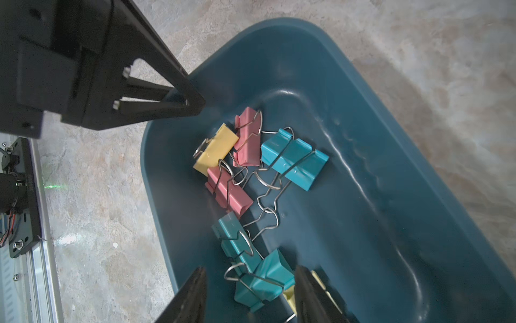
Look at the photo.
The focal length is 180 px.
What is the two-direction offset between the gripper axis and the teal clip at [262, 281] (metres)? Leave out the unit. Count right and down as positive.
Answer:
(0.010, 0.059)
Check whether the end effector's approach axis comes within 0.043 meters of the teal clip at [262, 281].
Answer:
no
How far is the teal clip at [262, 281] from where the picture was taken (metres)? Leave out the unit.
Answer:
0.154
